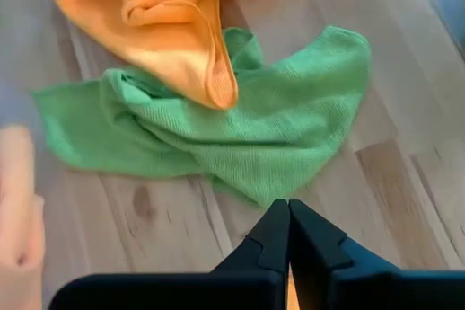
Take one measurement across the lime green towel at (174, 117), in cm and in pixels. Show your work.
True span ≈ 28.1 cm
Edge pixels: (44, 120), (354, 115)
Apparent span = √((354 - 44)² + (120 - 115)²) = 310 px
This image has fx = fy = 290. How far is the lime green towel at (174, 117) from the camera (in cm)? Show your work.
Depth = focal length · true span / apparent span = 290 · 28.1 / 310 = 26.3 cm
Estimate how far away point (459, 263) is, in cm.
24.3
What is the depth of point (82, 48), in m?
0.30
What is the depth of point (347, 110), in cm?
25.5
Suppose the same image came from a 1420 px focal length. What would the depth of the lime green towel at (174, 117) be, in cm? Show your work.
Depth = focal length · true span / apparent span = 1420 · 28.1 / 310 = 128.7 cm
